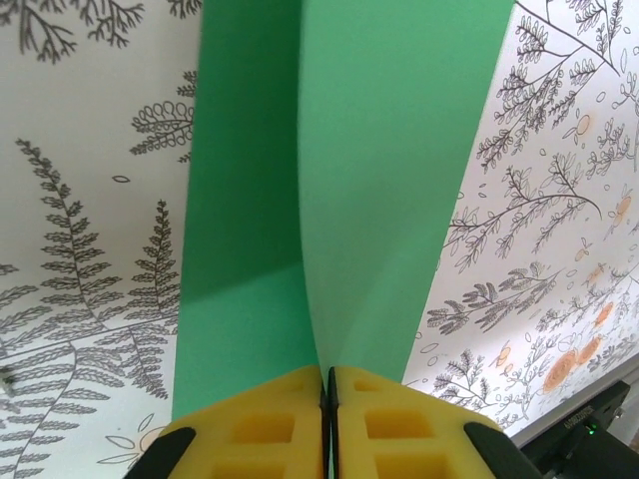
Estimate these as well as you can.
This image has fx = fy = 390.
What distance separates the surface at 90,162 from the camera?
81 mm
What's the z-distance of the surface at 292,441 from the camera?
60 mm
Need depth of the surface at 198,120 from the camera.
89 mm
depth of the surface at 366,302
139 mm
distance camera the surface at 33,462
102 mm
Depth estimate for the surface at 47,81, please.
72 mm
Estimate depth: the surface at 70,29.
71 mm
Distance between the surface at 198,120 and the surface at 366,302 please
83 mm
